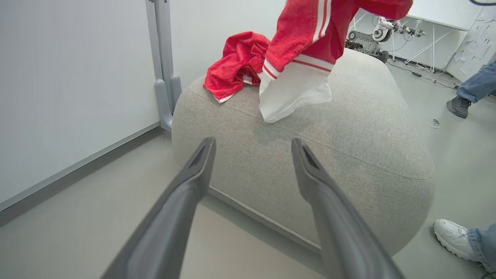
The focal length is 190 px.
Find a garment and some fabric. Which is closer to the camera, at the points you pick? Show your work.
Garment: at (309, 32), depth: about 22.8 cm
Fabric: at (235, 71), depth: about 37.1 cm
Compare the depths: 22.8 < 37.1
Answer: garment
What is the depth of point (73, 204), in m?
0.48
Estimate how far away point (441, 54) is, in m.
2.56
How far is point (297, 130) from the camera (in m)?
0.33
